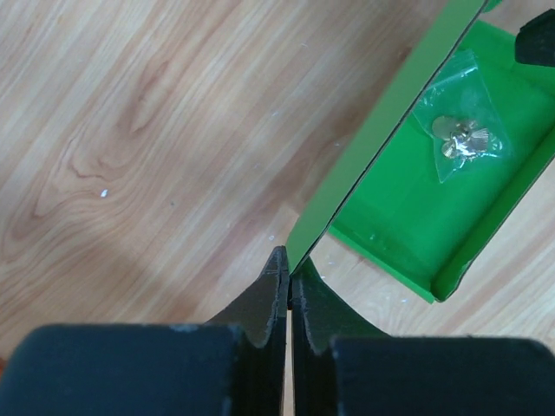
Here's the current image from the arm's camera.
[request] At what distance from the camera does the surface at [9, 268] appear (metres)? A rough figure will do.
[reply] Depth: 0.25m.
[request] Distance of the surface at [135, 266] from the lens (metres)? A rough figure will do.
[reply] About 0.24m.
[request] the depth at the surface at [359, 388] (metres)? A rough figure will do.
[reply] It's roughly 0.03m from the lens.
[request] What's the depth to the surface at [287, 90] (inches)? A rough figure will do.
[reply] I'd estimate 9in.
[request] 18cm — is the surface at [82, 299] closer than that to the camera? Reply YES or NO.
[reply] NO.
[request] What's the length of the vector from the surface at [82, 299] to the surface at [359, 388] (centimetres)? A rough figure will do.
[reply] 26cm or so.
